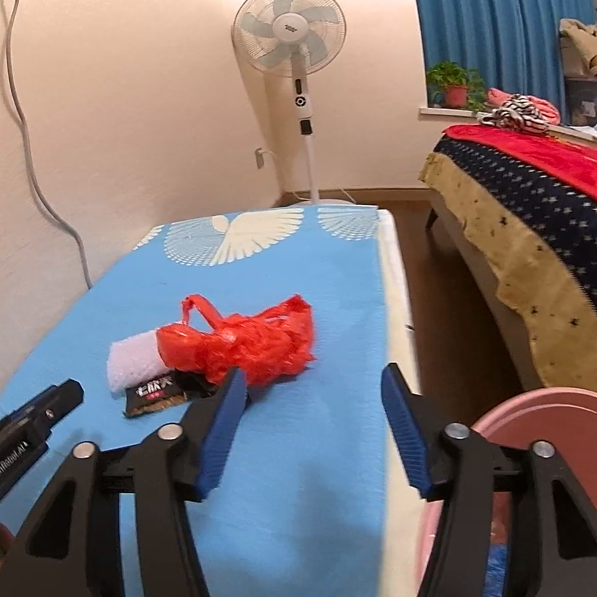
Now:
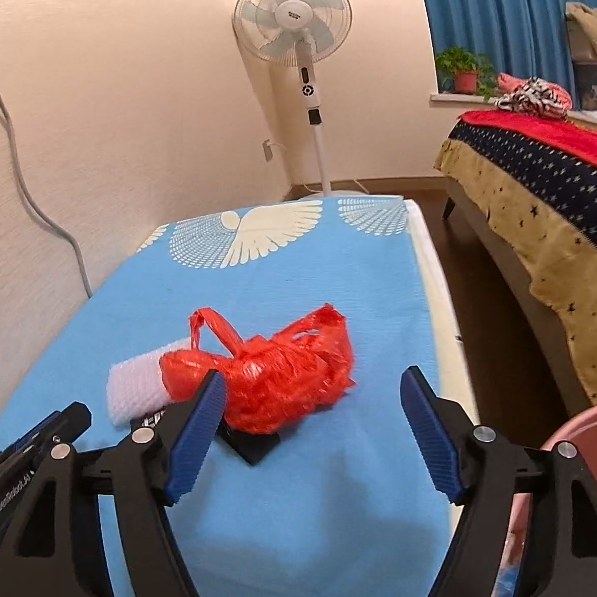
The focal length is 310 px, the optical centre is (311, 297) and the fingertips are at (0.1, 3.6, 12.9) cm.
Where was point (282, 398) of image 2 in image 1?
[251, 359]
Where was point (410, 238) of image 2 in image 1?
[377, 242]
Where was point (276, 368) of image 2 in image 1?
[249, 336]
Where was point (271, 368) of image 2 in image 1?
[244, 336]
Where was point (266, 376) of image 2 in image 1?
[239, 342]
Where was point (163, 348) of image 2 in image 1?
[158, 328]
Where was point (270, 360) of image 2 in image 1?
[244, 330]
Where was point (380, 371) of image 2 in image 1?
[337, 350]
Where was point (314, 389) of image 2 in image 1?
[279, 357]
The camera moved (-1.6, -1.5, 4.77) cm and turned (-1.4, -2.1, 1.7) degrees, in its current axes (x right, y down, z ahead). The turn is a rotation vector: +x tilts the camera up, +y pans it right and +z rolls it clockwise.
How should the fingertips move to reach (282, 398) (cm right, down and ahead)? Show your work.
Match in image 1: (251, 359)
Lens distortion: small
Corrected for the turn = (251, 359) rotated by (1.4, 2.1, -1.7) degrees = (265, 352)
Disparity in y = 352 - 398 = -46 px
Pixels from centre = 352 - 297 = 55 px
Depth = (focal length · move down - pixels from centre · move ahead) / disparity = (310 · (-1.5) - 55 · 4.77) / (-46) = (-465 - 262.35) / (-46) = -727.35 / (-46) = 15.8 cm
Right of the camera ≈ -1.6 cm
Down from the camera ≈ 5.4 cm
From the fingertips = (right, down, depth) - fingertips = (-1.6, 5.4, 15.8) - (0.1, 3.6, 12.9) = (-1.7, 1.8, 2.9) cm
Would the fingertips close on that exact spot? no
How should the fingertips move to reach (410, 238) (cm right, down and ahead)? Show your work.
Match in image 1: (377, 242)
Lens distortion: too large to triangulate
Depth ≈ 33.8 cm
Right of the camera ≈ 11.3 cm
Down from the camera ≈ -6.8 cm
From the fingertips = (right, down, depth) - fingertips = (11.3, -6.8, 33.8) - (0.1, 3.6, 12.9) = (11.2, -10.4, 20.9) cm
Would the fingertips close on that exact spot? no
